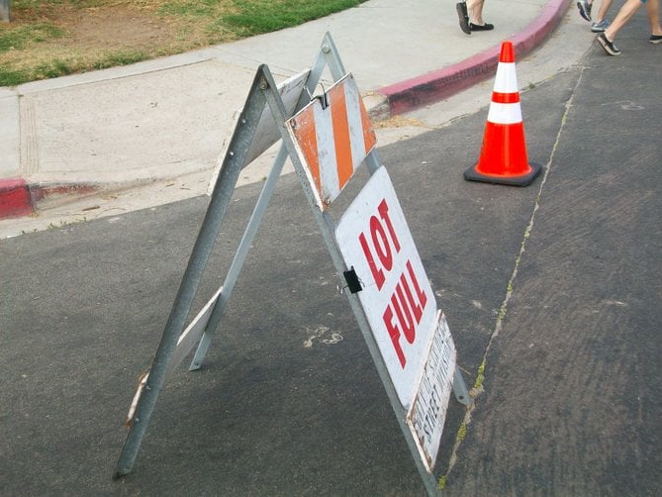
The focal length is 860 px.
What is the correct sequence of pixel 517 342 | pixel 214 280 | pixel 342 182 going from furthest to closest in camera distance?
pixel 214 280 → pixel 517 342 → pixel 342 182

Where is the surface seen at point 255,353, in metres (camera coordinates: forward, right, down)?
(3.89, -0.34, 0.48)

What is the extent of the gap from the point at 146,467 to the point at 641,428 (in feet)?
5.99

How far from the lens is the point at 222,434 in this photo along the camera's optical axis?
3314 mm

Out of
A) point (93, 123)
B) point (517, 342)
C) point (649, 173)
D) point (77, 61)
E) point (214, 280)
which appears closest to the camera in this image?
point (517, 342)

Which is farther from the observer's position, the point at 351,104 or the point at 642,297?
the point at 642,297

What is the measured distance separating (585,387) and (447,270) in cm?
127

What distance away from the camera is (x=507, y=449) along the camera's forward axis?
3.10 m

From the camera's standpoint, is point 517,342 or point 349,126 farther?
point 517,342

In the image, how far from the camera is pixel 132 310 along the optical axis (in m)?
4.40

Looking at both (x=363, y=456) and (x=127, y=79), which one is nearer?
(x=363, y=456)

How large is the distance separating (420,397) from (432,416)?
138 mm

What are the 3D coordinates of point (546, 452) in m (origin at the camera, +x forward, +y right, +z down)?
(3.07, 0.77, 0.73)

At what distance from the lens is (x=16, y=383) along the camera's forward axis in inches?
148

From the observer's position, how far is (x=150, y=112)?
734cm

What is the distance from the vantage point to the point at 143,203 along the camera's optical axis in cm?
591

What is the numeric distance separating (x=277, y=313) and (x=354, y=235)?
1.75 m

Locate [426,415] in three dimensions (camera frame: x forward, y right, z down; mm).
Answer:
(2779, 311, 540)

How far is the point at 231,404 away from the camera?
11.5 feet

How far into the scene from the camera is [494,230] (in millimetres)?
5067

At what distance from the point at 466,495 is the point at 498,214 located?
8.87ft

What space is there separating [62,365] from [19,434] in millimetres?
543

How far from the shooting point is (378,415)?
11.0ft
